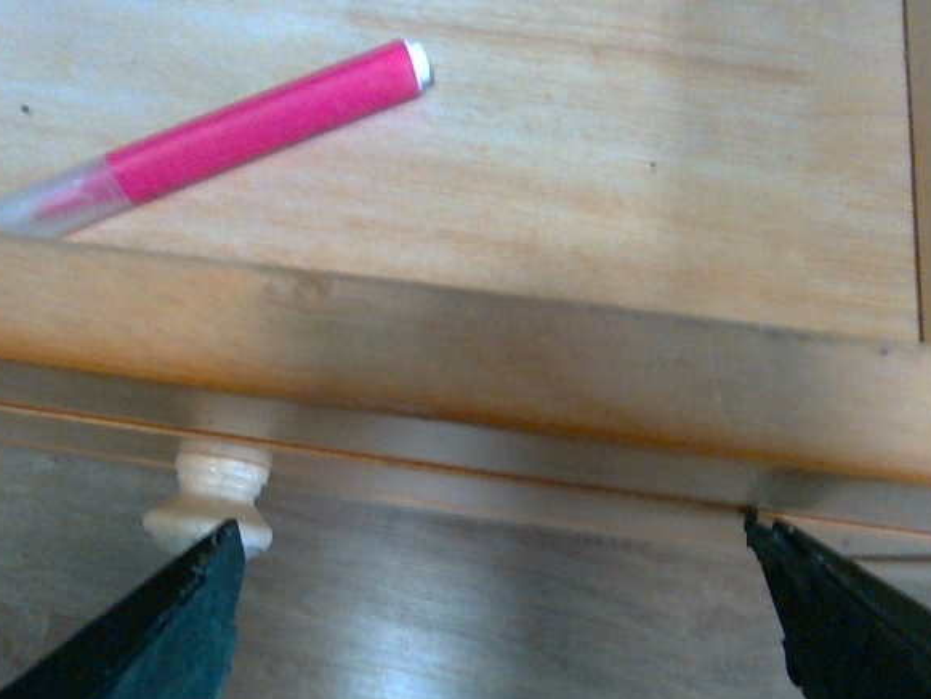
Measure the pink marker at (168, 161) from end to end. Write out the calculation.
Real size ≈ 13.0 cm
Edges: (0, 227), (427, 60)
Size in the image = √((427 - 0)² + (227 - 60)²) = 458 px
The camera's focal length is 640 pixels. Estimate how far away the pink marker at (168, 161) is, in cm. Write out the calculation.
Depth = focal length · real size / size in the image = 640 · 13.0 / 458 = 18.2 cm
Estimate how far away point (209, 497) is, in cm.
11.4
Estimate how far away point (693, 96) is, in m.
0.189
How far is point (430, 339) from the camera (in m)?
0.070
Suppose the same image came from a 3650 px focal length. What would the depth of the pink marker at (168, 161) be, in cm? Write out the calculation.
Depth = focal length · real size / size in the image = 3650 · 13.0 / 458 = 103.6 cm
